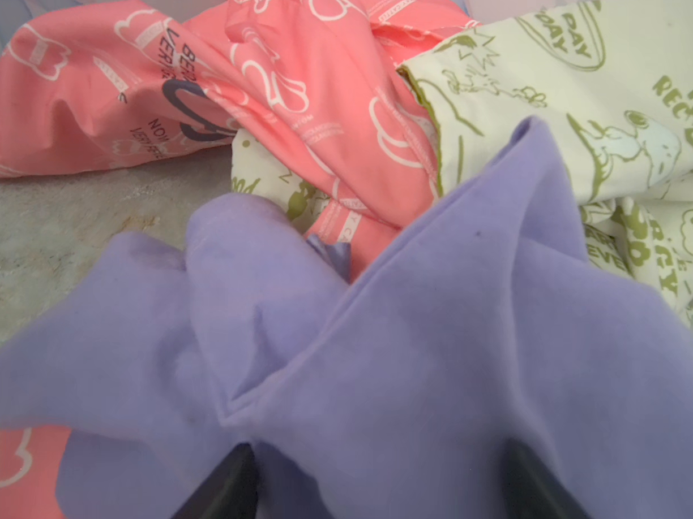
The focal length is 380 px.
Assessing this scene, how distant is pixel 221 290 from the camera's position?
124mm

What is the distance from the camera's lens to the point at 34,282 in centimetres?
24.3

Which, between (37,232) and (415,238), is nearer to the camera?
(415,238)

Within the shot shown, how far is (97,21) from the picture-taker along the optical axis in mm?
186

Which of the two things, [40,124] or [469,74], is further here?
[40,124]

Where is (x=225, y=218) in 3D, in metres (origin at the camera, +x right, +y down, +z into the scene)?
(-0.045, -0.015, 0.149)

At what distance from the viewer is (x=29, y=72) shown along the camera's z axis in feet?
0.720

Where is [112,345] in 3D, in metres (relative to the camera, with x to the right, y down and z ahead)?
(-0.072, 0.025, 0.128)

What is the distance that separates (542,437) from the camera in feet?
0.263

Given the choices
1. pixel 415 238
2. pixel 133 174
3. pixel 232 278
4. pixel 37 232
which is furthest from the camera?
pixel 133 174

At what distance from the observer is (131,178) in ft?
0.965

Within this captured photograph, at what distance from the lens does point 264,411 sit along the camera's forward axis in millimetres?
85

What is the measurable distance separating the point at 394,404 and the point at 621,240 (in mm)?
140

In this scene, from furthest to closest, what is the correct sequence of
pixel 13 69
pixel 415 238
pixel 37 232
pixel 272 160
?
1. pixel 37 232
2. pixel 13 69
3. pixel 272 160
4. pixel 415 238

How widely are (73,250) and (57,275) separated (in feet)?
0.058

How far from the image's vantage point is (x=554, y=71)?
5.87 inches

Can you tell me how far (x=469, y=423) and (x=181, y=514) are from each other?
0.190 feet

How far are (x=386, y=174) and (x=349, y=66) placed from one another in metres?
0.050

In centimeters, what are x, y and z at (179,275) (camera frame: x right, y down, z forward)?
(-6.0, 0.5, 14.6)

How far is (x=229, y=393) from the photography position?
0.100 meters

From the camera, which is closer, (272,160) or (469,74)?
(469,74)

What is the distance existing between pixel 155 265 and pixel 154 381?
4.7 centimetres

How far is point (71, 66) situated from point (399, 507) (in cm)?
25.3
